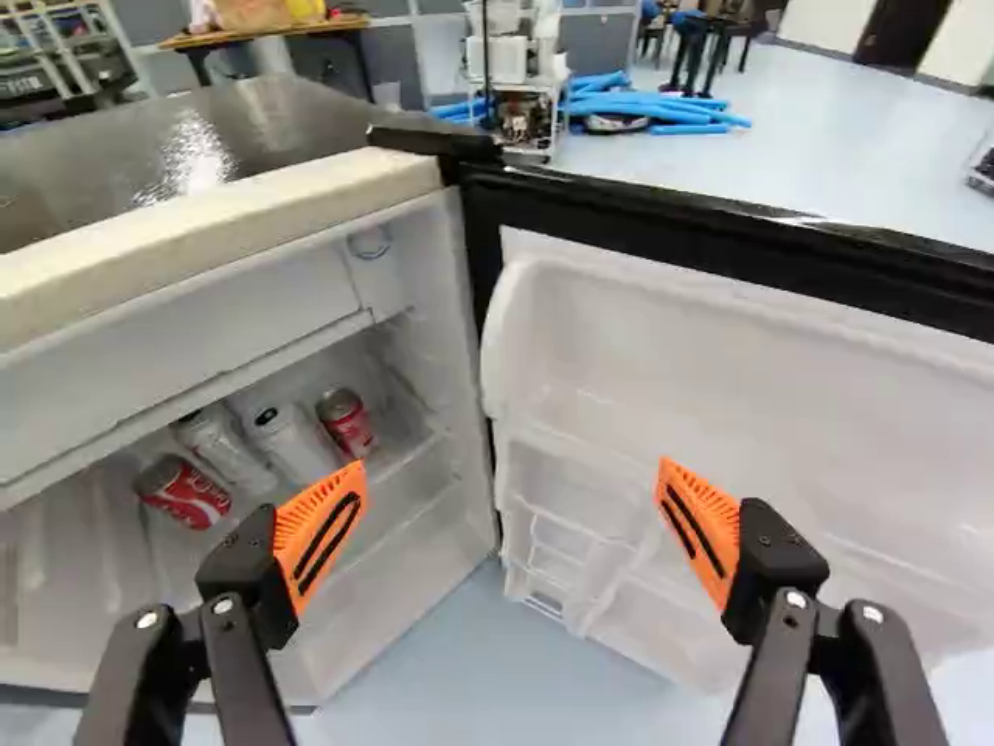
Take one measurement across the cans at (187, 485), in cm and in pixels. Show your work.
Actual size: about 6.1 cm
Opposite edges: (171, 516), (197, 469)
Size in the image = sqrt((197 - 171)^2 + (516 - 469)^2) = 54 px
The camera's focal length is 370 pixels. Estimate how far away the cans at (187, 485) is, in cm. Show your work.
Distance from the camera = focal length * actual size / size in the image = 370 * 6.1 / 54 = 41.8 cm
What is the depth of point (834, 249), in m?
0.170
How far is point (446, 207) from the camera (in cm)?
25.5
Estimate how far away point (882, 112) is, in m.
3.235
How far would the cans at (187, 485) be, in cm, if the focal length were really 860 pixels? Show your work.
Distance from the camera = focal length * actual size / size in the image = 860 * 6.1 / 54 = 97.1 cm
